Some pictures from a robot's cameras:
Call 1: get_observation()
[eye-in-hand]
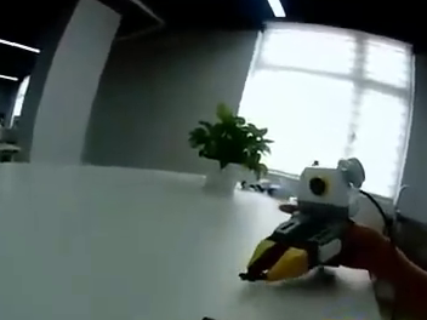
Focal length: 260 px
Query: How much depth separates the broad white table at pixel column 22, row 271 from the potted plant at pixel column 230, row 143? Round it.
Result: 0.90 m
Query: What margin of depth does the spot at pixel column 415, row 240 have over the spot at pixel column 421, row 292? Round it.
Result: 1.29 m
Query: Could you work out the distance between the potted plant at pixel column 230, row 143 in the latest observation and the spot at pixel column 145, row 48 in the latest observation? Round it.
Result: 2.92 m
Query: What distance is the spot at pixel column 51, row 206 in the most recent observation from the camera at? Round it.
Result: 0.36 m
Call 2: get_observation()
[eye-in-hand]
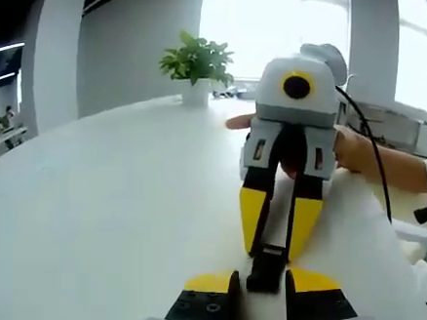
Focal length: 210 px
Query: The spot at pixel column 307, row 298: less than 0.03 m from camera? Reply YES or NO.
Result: NO
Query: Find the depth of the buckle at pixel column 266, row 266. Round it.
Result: 0.11 m
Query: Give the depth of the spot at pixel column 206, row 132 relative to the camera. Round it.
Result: 0.45 m
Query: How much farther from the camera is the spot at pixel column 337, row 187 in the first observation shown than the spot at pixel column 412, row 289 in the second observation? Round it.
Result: 0.21 m
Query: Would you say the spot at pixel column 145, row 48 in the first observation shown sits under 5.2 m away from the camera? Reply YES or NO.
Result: YES
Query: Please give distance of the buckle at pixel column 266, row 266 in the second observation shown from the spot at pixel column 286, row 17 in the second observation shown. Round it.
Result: 2.38 m
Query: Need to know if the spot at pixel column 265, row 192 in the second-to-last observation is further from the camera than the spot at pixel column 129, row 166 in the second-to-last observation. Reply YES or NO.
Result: NO
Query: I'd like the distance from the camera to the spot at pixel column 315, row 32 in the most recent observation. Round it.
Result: 1.67 m
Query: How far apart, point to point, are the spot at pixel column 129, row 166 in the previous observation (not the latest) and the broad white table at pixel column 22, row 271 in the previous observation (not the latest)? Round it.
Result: 3.07 m
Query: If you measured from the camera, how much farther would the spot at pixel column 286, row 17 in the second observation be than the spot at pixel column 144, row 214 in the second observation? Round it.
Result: 1.54 m
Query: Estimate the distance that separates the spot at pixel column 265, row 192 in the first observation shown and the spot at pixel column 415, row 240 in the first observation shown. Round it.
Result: 1.38 m
